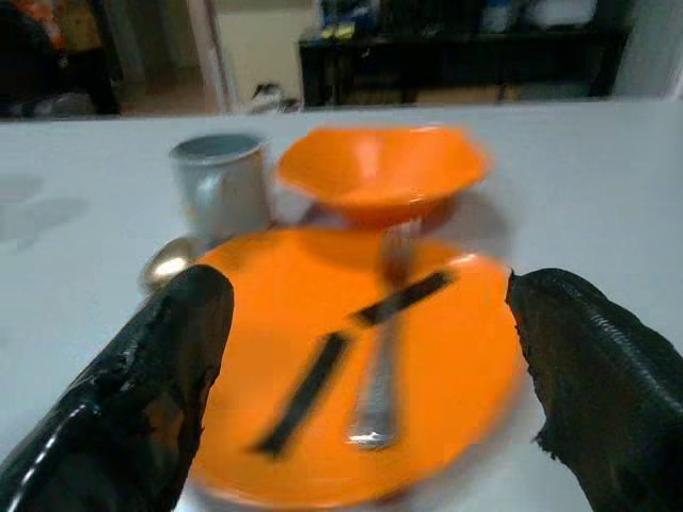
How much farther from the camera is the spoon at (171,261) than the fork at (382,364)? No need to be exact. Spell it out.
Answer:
One hundred three millimetres.
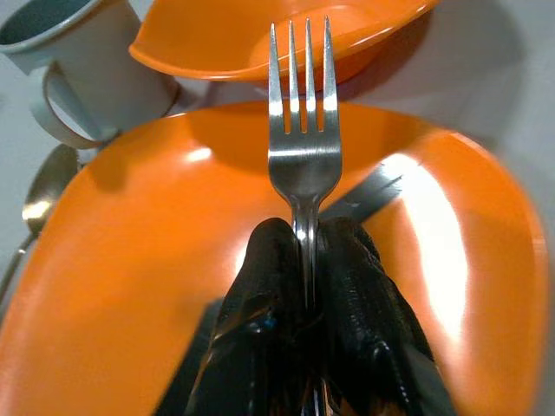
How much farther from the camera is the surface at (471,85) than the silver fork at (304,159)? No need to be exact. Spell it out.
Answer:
Sixty-three millimetres.
